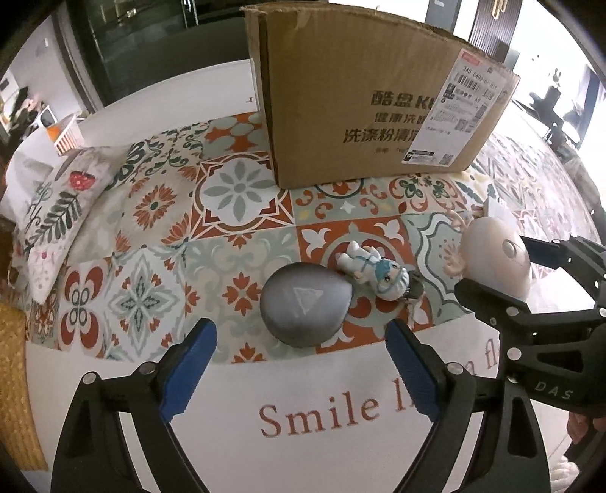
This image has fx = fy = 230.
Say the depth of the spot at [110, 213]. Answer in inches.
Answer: 8 inches
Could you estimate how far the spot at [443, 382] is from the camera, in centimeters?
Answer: 6 centimeters
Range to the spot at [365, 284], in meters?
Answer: 0.17 meters
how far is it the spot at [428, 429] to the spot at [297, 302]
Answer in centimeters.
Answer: 14 centimeters
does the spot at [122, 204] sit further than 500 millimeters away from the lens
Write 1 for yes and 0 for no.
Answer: 0
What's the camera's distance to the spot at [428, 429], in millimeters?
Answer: 121 millimeters
